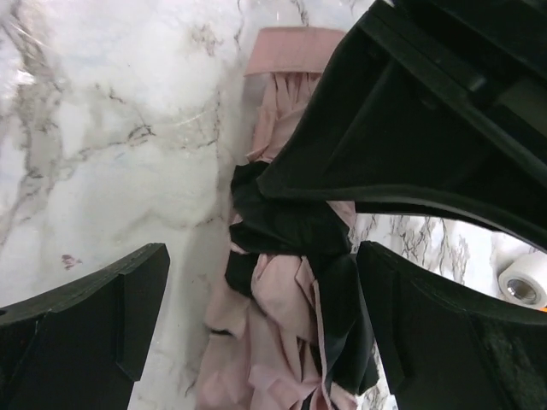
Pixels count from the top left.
**In which direction, right or left, would the roll travel across the frame if it were brought toward the middle?**
left

**With pixel columns counted from the left edge, is the centre column minus the roll's column positive or negative?**
negative

